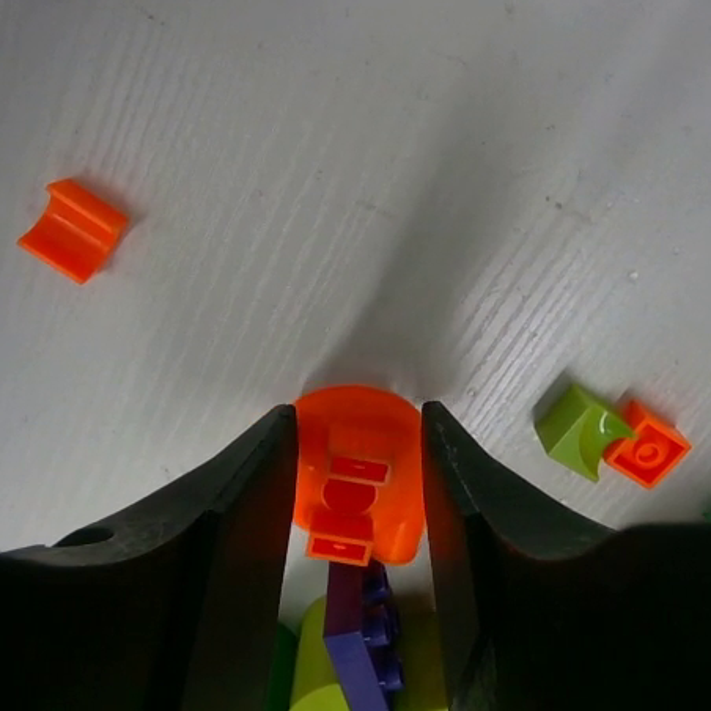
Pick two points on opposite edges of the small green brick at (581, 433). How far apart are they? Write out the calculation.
True size ≈ 1.8 cm
Opposite edges: (558, 461), (606, 405)
Apparent size = √((606 − 558)² + (461 − 405)²) = 74 px
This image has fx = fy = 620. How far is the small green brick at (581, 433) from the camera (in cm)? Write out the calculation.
Distance = focal length × true size ÷ apparent size = 620 × 1.8 ÷ 74 = 15.1 cm
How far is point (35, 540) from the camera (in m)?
0.174
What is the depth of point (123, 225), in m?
0.137
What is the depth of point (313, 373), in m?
0.154
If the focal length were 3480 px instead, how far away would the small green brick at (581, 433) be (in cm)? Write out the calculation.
Distance = focal length × true size ÷ apparent size = 3480 × 1.8 ÷ 74 = 84.6 cm
